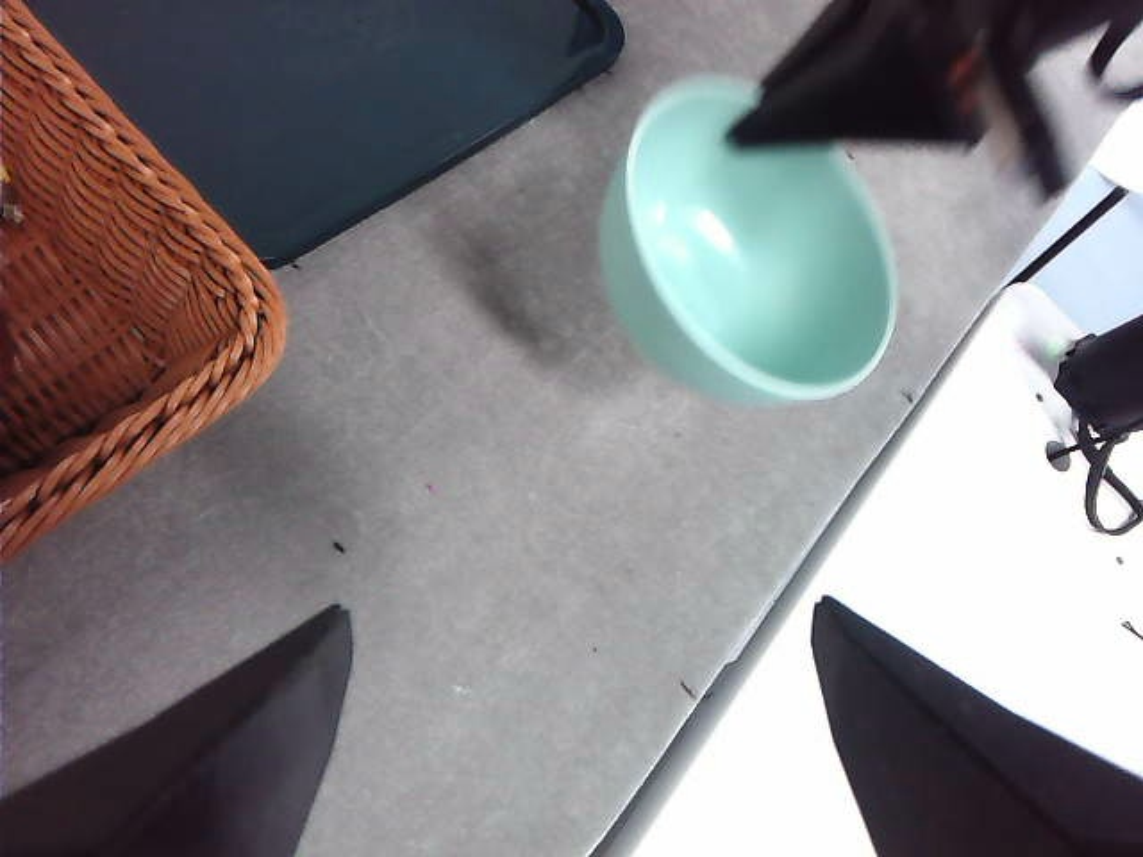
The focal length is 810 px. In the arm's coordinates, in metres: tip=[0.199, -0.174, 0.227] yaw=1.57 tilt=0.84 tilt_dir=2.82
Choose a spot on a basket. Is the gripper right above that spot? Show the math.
Basket: pixel (109, 304)
Going straight down, the gripper lands at: (409, 729)
Error right in the picture ≈ -0.124 m
Error up in the picture ≈ 0.145 m
Picture right, in the arm's axes = (cos(yaw), sin(yaw)) = (cos(1.57), sin(1.57)) = (0.001, 1.000)
Picture up, in the arm's axes = (-sin(yaw), cos(yaw)) = (-1.000, 0.001)
Move = error right · picture right + error up · picture up = -0.124 · (0.001, 1.000) + 0.145 · (-1.000, 0.001) = (-0.145, -0.124) m
Target = tip + move = (0.199, -0.174) + (-0.145, -0.124) = (0.054, -0.298) m
Length of the move = √((-0.145)² + (-0.124)²) = 0.191 m
Lined up (within 0.02 m)? 0.191 ≥ 0.02, so no
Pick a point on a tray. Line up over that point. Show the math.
Tray: pixel (324, 91)
Going straight down, the gripper lands at: (409, 729)
Error right in the picture ≈ -0.063 m
Error up in the picture ≈ 0.273 m
Picture right, in the arm's axes = (cos(yaw), sin(yaw)) = (cos(1.57), sin(1.57)) = (0.001, 1.000)
Picture up, in the arm's axes = (-sin(yaw), cos(yaw)) = (-1.000, 0.001)
Move = error right · picture right + error up · picture up = -0.063 · (0.001, 1.000) + 0.273 · (-1.000, 0.001) = (-0.273, -0.063) m
Target = tip + move = (0.199, -0.174) + (-0.273, -0.063) = (-0.074, -0.237) m
Length of the move = √((-0.273)² + (-0.063)²) = 0.280 m
Lined up before moving (within 0.02 m)? 0.280 ≥ 0.02, so no
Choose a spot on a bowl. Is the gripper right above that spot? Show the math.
Bowl: pixel (749, 241)
Going straight down, the gripper lands at: (409, 729)
Error right in the picture ≈ 0.125 m
Error up in the picture ≈ 0.202 m
Picture right, in the arm's axes = (cos(yaw), sin(yaw)) = (cos(1.57), sin(1.57)) = (0.001, 1.000)
Picture up, in the arm's axes = (-sin(yaw), cos(yaw)) = (-1.000, 0.001)
Move = error right · picture right + error up · picture up = 0.125 · (0.001, 1.000) + 0.202 · (-1.000, 0.001) = (-0.202, 0.125) m
Target = tip + move = (0.199, -0.174) + (-0.202, 0.125) = (-0.003, -0.049) m
Length of the move = √((-0.202)² + 0.125²) = 0.238 m
Lined up (within 0.02 m)? 0.238 ≥ 0.02, so no
